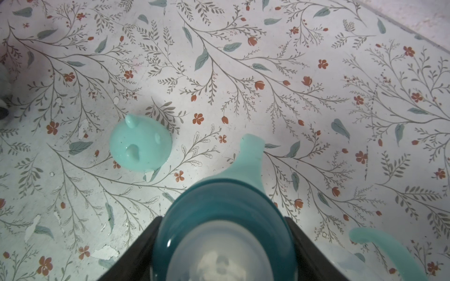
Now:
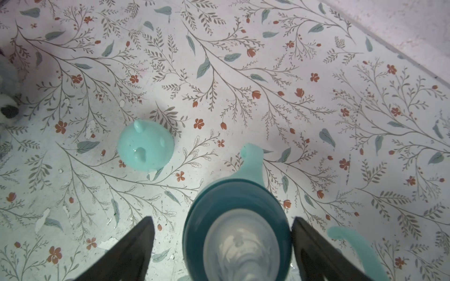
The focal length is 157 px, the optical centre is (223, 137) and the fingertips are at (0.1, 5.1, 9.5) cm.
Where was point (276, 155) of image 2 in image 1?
[284, 150]
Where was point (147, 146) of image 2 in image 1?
[140, 142]
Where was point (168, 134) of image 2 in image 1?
[164, 131]
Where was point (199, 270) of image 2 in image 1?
out of view
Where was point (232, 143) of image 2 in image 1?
[235, 138]
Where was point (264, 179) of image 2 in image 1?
[268, 176]
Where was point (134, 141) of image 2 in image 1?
[126, 138]
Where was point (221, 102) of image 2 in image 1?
[222, 95]
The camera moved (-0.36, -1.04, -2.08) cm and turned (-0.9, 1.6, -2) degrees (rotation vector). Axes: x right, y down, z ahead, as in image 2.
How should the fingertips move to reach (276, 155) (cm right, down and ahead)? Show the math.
In image 1: (284, 150)
Lens distortion: small
Without the rotation = (284, 150) rotated by (0.9, -1.6, 2) degrees = (278, 149)
Disparity in y = 149 - 155 = -6 px, too small to triangulate
Depth ~ 24.6 cm
Right of the camera ~ 8.4 cm
Down from the camera ~ 2.6 cm
Offset = (right, down, depth) - fingertips = (8.4, 2.6, 24.6) - (0.1, 5.1, 9.5) = (8.3, -2.5, 15.1) cm
Would closing now pinch that exact spot? no
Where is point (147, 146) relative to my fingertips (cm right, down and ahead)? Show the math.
In image 1: (140, 142)
Lens distortion: small
Without the rotation = (140, 142) rotated by (0.9, -1.6, 2) degrees = (134, 137)
Disparity in x = 134 - 147 = -13 px
Pixels from centre = 134 - 223 = -89 px
Depth = (focal length * move right - pixels from centre * move ahead) / disparity = (157 * (-0.36) - (-89) * (-2.08)) / (-13) = (-56.52 - 185.12) / (-13) = -241.64 / (-13) = 18.6 cm
Right of the camera ~ -8.9 cm
Down from the camera ~ 0.9 cm
Offset = (right, down, depth) - fingertips = (-8.9, 0.9, 18.6) - (0.1, 5.1, 9.5) = (-9.0, -4.2, 9.1) cm
Would closing now pinch that exact spot? no
